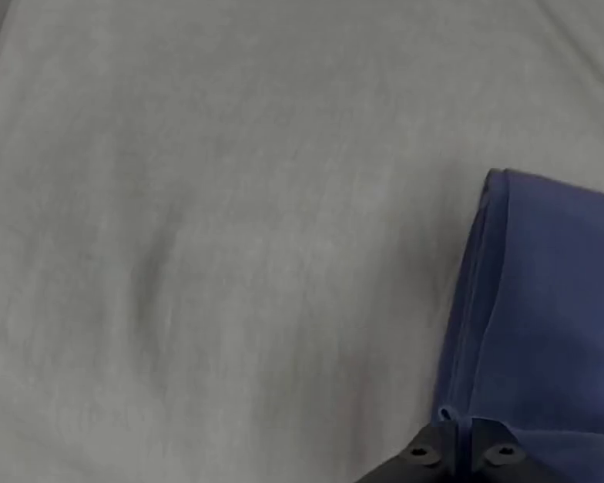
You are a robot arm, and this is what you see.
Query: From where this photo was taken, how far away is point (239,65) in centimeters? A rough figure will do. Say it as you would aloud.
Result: Twenty-four centimetres.
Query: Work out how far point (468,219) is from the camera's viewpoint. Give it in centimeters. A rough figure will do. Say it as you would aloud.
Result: Seventeen centimetres.
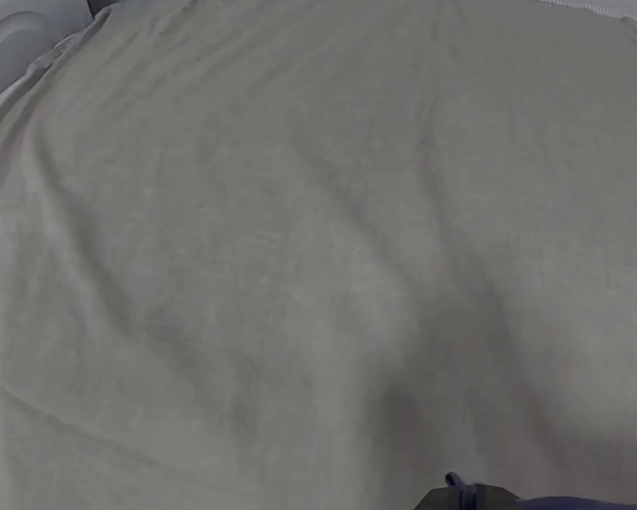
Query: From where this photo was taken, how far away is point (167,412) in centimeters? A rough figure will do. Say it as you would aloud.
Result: Twenty-five centimetres.
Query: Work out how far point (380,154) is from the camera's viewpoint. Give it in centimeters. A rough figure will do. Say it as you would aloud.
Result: Thirty-five centimetres.
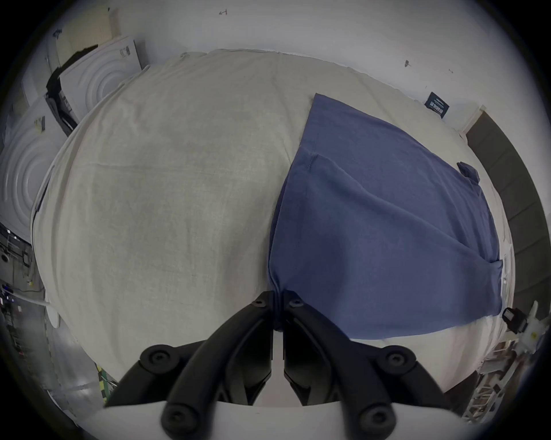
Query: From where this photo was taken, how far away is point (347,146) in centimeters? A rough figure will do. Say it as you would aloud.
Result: Nineteen centimetres.
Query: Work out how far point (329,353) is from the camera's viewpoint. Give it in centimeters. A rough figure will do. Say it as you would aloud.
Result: Five centimetres.
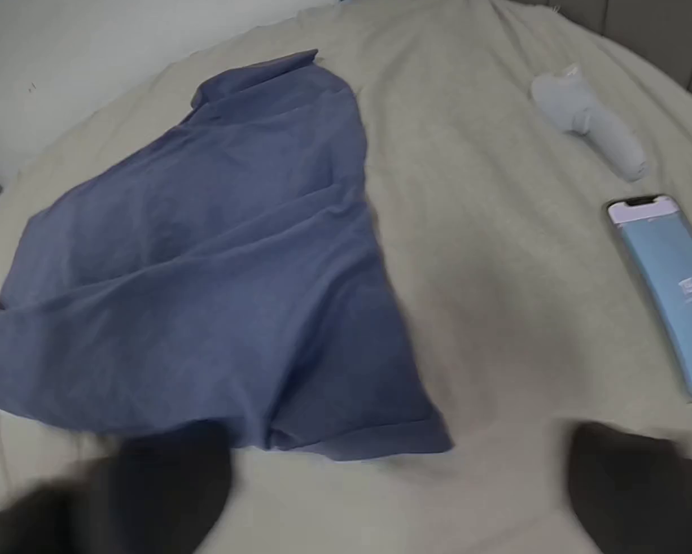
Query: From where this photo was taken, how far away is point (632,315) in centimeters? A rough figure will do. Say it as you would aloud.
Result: Twelve centimetres.
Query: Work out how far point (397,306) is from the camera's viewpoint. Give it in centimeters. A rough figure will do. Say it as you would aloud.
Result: Seventeen centimetres.
